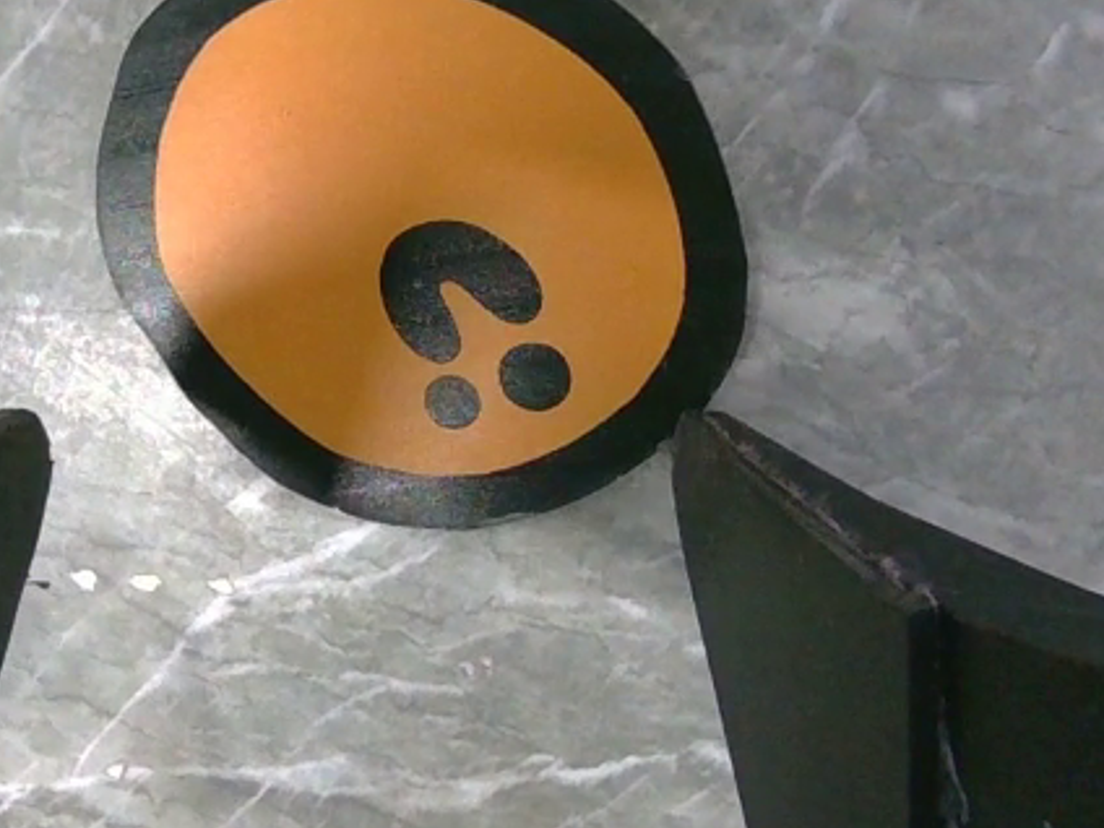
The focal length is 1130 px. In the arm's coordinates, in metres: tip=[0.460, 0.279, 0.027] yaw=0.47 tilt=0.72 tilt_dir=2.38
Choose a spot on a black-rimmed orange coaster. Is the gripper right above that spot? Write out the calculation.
Black-rimmed orange coaster: at (423, 222)
Spot straight below the gripper: (380, 412)
Offset right in the picture ~ 0.006 m
Offset up in the picture ~ 0.027 m
Picture right, in the arm's axes = (cos(yaw), sin(yaw)) = (cos(0.47), sin(0.47)) = (0.892, 0.453)
Picture up, in the arm's axes = (-sin(yaw), cos(yaw)) = (-0.453, 0.892)
Move = offset right * picture right + offset up * picture up = 0.006 * (0.892, 0.453) + 0.027 * (-0.453, 0.892) = (-0.007, 0.027) m
Target = tip + move = (0.460, 0.279) + (-0.007, 0.027) = (0.453, 0.306) m
Distance to move = sqrt((-0.007)**2 + 0.027**2) = 0.028 m
Lined up (within 0.02 m)? 0.028 >= 0.02, so no
